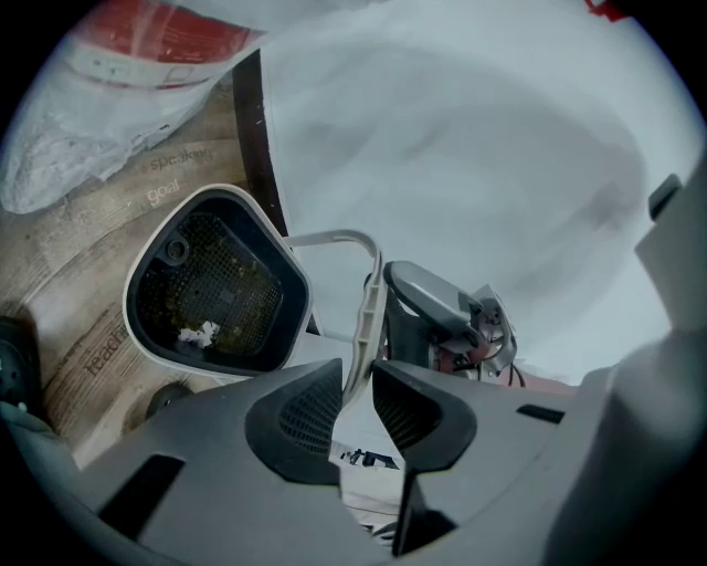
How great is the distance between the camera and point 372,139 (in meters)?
0.220

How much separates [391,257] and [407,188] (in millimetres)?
133

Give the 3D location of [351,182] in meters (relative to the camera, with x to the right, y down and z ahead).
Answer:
(-0.006, -0.177, 0.271)

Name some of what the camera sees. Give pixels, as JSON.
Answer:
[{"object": "handle", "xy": [360, 315]}]

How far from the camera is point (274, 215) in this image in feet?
1.110

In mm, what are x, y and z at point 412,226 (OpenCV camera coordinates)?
(103, -102, 284)

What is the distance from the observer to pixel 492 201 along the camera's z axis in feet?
0.707

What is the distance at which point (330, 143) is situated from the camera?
23.7 cm

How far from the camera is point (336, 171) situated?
26.5 centimetres

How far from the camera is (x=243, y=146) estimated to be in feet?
0.842

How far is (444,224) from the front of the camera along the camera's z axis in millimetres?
265

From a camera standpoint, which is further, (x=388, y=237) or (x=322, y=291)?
(x=322, y=291)

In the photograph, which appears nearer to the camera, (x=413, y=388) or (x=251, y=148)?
(x=413, y=388)

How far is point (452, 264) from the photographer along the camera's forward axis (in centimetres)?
29.9

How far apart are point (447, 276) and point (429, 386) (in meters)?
0.305

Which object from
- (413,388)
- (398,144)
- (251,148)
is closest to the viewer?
(413,388)

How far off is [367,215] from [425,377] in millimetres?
284
